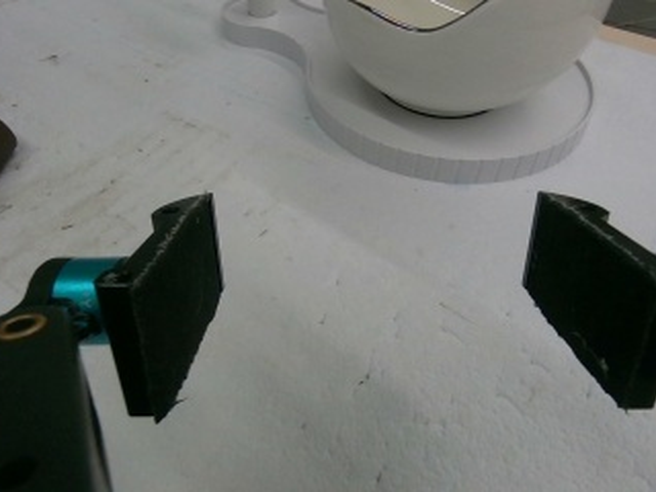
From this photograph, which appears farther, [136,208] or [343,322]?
[136,208]

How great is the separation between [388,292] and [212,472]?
9.1 cm

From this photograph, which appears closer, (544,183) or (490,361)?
(490,361)

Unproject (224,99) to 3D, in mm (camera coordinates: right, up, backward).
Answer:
(-62, 88, -270)

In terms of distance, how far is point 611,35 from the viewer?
1.045ft

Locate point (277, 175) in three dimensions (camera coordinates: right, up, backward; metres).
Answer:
(-0.025, 0.036, -0.226)

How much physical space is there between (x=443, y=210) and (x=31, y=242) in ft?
0.616

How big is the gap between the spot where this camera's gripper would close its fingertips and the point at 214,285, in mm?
40

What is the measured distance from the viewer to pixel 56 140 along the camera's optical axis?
0.247 m

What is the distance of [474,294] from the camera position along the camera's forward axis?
180 mm

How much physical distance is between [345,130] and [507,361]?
0.452ft

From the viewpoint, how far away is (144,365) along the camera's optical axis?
0.249ft

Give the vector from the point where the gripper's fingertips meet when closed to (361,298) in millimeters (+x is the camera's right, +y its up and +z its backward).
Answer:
(2, -15, -68)

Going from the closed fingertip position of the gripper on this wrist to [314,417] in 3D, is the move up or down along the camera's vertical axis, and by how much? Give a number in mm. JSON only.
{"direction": "down", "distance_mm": 51}

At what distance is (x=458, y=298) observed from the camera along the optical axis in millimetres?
179

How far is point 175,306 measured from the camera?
0.287 ft

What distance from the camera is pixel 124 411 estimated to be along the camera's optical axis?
15.3 cm

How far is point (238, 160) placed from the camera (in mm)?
234

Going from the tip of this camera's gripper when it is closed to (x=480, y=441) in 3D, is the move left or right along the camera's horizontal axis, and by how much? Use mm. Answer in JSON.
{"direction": "right", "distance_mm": 39}

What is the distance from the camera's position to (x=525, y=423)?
0.484ft

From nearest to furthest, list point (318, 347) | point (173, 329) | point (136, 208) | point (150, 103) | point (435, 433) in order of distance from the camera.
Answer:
point (173, 329), point (435, 433), point (318, 347), point (136, 208), point (150, 103)

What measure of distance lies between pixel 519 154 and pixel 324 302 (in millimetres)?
123

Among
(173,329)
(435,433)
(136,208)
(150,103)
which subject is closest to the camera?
(173,329)

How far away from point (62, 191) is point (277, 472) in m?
0.171

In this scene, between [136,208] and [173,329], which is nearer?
[173,329]

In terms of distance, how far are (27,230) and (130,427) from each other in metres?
0.113

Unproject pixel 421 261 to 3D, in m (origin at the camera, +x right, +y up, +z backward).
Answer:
(0.040, -0.007, -0.191)
